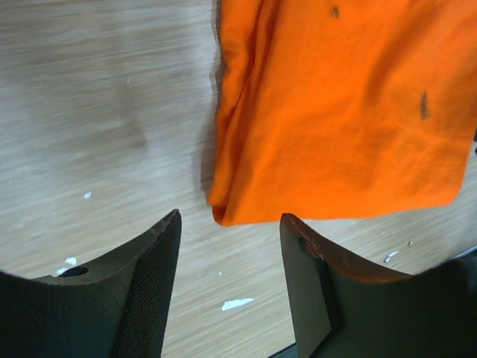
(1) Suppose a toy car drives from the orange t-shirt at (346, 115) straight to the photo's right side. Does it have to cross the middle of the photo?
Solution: No.
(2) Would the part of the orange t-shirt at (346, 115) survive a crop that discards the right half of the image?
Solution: No.
